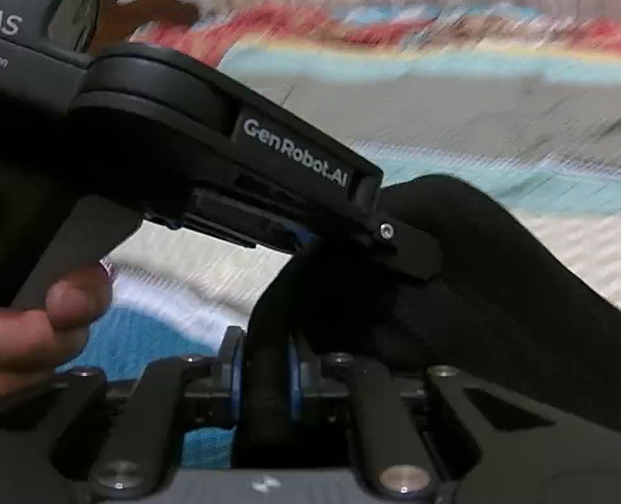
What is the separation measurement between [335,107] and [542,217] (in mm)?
418

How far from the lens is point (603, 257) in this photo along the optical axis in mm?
368

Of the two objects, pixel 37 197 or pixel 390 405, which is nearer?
pixel 390 405

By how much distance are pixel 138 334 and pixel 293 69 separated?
0.689m

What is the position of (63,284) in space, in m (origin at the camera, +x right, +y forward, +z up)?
(-0.064, 0.113, -0.009)

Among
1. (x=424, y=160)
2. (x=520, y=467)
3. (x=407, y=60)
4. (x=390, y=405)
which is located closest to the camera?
(x=520, y=467)

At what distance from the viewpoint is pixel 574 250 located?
1.281 ft

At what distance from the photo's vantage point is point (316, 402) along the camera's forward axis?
0.300 feet

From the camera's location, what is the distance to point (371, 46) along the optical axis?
2.925ft

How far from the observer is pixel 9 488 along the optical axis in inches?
1.85

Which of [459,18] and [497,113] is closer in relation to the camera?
[497,113]

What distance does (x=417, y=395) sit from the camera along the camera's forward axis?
0.088 metres

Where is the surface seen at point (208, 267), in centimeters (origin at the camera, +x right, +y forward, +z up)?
(-10.2, 47.2, -1.5)

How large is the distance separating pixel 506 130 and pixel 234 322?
438mm

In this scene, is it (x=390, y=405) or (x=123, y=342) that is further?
(x=123, y=342)

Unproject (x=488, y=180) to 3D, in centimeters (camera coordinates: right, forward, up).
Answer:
(21.2, 53.7, 8.1)

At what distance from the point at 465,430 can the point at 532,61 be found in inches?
30.02

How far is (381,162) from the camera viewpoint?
0.628 metres

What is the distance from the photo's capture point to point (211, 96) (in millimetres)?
87

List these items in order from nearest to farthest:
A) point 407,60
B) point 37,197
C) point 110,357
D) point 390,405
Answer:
1. point 390,405
2. point 37,197
3. point 110,357
4. point 407,60

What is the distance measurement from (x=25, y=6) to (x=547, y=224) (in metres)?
0.471

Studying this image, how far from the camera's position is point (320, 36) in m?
0.972

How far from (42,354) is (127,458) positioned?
2.71 inches
